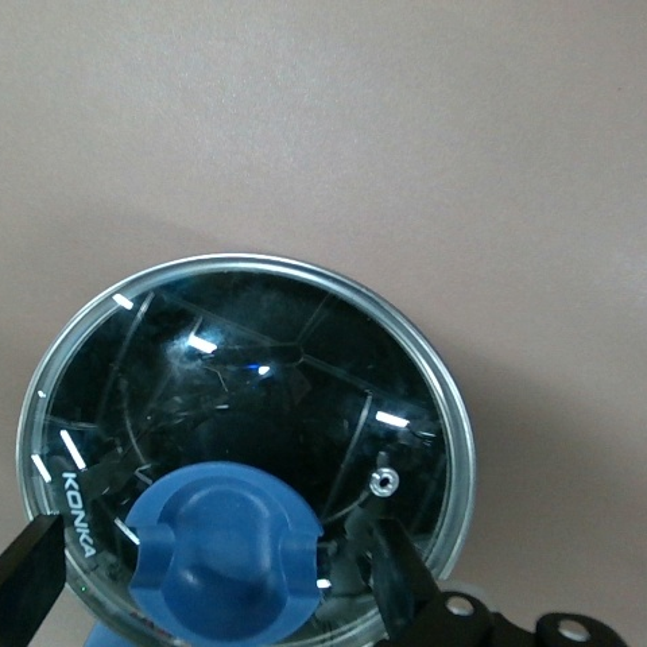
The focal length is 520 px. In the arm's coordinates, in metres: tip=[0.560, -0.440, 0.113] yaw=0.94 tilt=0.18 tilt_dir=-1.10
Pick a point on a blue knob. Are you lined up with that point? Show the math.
Blue knob: pixel (223, 546)
Spot straight below the gripper: (220, 526)
Gap right in the picture ≈ 0.001 m
Gap up in the picture ≈ -0.007 m
Picture right, in the arm's axes = (cos(yaw), sin(yaw)) = (cos(0.94), sin(0.94)) = (0.590, 0.808)
Picture up, in the arm's axes = (-sin(yaw), cos(yaw)) = (-0.808, 0.590)
Move = gap right * picture right + gap up * picture up = 0.001 * (0.590, 0.808) + (-0.007) * (-0.808, 0.590) = (0.006, -0.003) m
New position = tip + move = (0.560, -0.440) + (0.006, -0.003) = (0.566, -0.443) m
Distance to move = sqrt(0.006^2 + (-0.003)^2) = 0.007 m
Lined up (within 0.02 m)? 0.007 < 0.02, so yes
